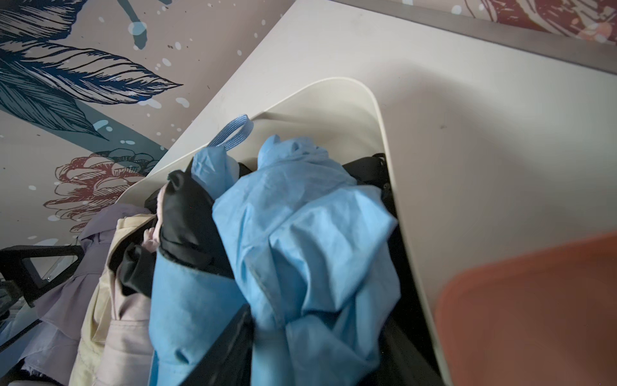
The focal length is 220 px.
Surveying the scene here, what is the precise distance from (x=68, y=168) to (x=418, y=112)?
66.6 cm

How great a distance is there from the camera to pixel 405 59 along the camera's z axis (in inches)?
9.35

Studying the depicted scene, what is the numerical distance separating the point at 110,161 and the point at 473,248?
666 mm

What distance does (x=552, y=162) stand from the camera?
0.144 m

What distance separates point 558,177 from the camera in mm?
140

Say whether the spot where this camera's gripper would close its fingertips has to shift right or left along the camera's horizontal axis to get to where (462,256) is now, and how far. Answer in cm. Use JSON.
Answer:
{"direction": "right", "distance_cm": 10.5}

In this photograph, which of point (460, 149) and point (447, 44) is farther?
point (447, 44)

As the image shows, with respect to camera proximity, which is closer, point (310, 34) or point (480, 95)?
point (480, 95)

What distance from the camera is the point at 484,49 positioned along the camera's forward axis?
197mm

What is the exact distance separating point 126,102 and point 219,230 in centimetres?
51.4

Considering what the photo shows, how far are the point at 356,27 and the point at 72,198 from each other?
67.9cm

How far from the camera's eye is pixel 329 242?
7.3cm

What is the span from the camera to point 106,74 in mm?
403

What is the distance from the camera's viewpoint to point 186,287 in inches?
3.76

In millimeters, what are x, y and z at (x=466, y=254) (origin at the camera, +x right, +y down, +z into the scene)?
(108, 41, 149)

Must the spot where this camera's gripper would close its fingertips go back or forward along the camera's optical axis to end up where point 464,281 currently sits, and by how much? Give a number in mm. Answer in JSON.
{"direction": "forward", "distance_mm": 40}

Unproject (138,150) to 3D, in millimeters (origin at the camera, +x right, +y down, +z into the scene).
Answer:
(-397, -87, 501)

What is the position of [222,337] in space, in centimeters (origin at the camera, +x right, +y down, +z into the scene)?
(-2.9, 4.6, 7.2)

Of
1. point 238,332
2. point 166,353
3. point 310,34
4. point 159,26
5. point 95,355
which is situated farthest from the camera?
point 159,26

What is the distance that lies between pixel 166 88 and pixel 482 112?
0.547m

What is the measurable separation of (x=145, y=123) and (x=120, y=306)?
0.477m

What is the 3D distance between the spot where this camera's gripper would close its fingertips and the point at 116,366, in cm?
11.5

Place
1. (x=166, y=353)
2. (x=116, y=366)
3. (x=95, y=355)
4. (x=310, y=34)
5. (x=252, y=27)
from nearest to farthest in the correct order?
(x=166, y=353) < (x=116, y=366) < (x=95, y=355) < (x=310, y=34) < (x=252, y=27)

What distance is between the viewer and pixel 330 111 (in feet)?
0.639

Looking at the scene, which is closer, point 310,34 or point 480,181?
point 480,181

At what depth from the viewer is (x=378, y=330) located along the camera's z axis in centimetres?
7.0

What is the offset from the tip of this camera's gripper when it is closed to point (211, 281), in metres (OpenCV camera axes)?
(-0.044, -0.013, 0.001)
